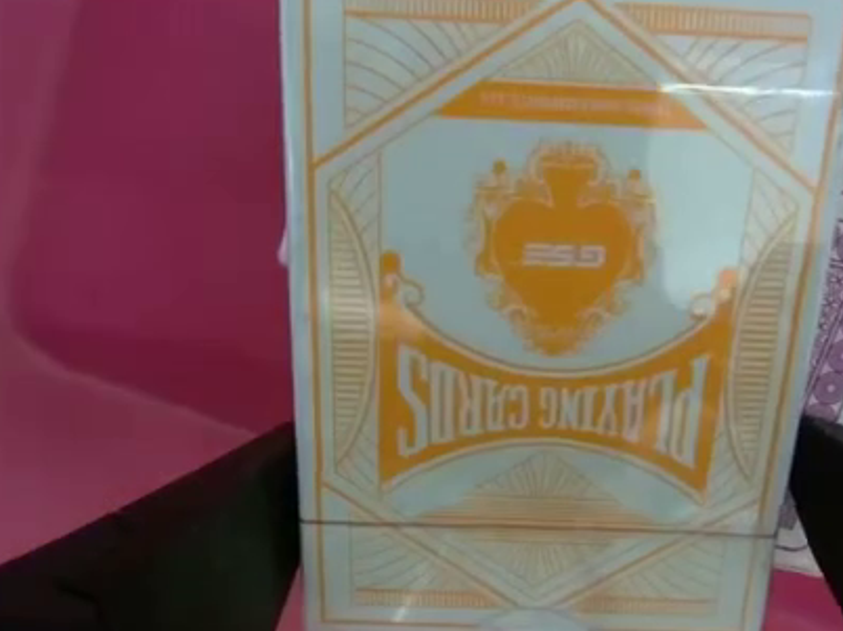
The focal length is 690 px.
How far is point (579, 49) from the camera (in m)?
0.077
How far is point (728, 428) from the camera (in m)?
0.089
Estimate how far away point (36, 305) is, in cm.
14.2
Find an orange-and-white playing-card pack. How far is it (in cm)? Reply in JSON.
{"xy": [569, 126], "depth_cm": 7.9}
